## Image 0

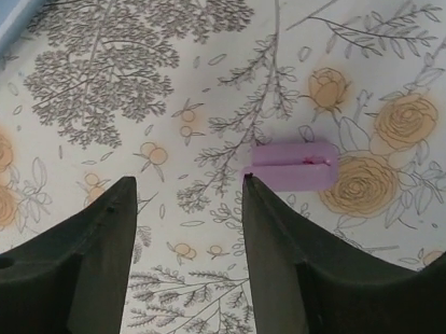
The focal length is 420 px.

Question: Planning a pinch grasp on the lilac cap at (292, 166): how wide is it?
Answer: 2.5 cm.

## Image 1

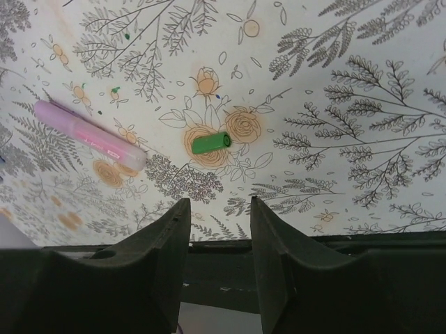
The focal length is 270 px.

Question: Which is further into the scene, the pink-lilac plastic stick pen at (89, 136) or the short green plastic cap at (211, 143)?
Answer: The pink-lilac plastic stick pen.

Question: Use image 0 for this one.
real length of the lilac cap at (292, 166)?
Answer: 4.3 cm.

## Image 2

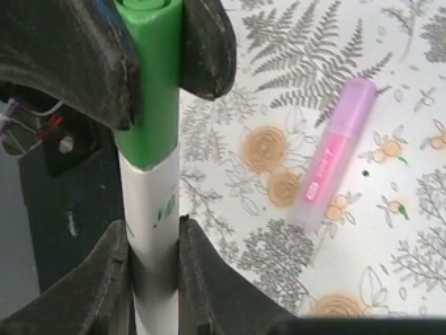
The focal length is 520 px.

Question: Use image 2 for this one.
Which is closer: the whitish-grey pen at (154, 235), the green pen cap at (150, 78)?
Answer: The green pen cap.

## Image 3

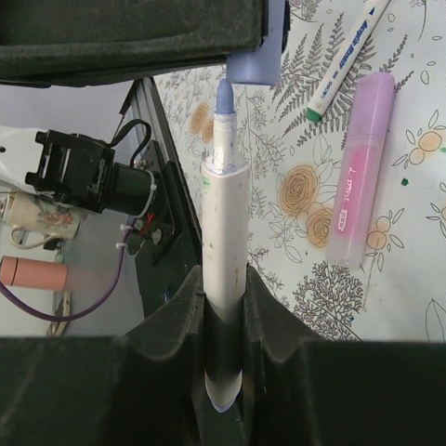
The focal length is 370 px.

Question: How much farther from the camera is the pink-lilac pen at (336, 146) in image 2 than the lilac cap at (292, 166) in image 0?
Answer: 17.5 cm.

